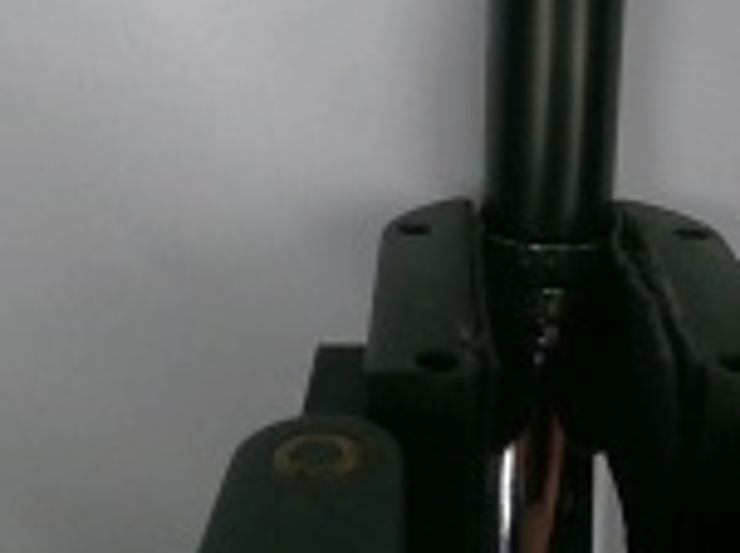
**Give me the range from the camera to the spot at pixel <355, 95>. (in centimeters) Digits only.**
10.8

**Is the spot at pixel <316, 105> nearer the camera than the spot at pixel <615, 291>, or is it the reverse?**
spot at pixel <615, 291>

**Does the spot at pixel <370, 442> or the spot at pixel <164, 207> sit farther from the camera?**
spot at pixel <164, 207>

